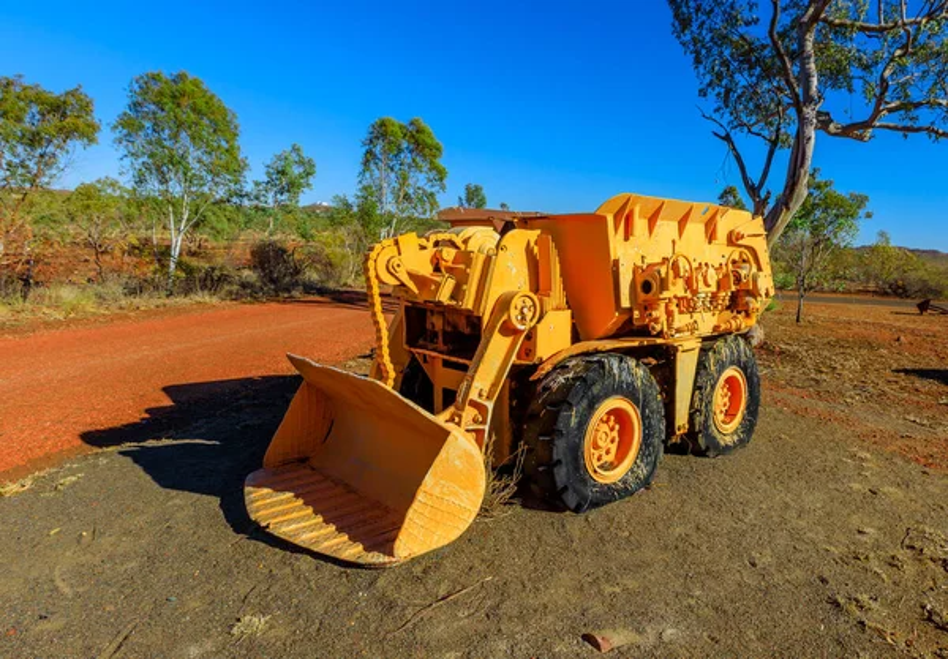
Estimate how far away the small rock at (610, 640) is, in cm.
285.4
